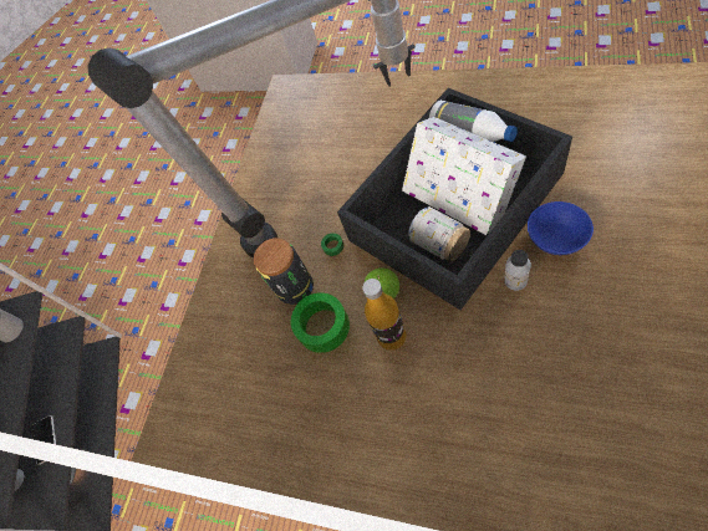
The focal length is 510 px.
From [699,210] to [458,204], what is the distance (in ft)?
1.56

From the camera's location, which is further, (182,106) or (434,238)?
(182,106)

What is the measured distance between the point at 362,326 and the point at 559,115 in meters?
0.69

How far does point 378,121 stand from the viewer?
4.315 feet

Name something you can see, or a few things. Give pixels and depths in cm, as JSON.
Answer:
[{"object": "bottle", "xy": [474, 121], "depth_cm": 105.2}, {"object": "jar", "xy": [283, 270], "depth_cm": 98.9}]

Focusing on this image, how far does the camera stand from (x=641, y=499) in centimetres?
82.1

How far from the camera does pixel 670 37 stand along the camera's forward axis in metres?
2.23

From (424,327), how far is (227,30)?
0.65 m

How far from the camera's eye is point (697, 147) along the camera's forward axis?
1092 millimetres

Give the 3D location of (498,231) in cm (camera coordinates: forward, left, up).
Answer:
(95.9, -27.1, 6.3)

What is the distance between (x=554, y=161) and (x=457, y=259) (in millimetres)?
273

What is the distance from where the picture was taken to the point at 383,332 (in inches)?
36.77

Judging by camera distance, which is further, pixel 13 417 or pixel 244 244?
pixel 13 417

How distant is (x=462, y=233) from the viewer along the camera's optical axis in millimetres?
1019

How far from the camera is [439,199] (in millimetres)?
1097

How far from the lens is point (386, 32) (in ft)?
3.54

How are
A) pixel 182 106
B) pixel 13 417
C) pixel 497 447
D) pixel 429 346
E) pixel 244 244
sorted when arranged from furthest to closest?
pixel 182 106
pixel 13 417
pixel 244 244
pixel 429 346
pixel 497 447

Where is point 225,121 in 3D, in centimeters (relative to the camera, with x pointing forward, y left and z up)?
(256.8, 65.2, 73.4)
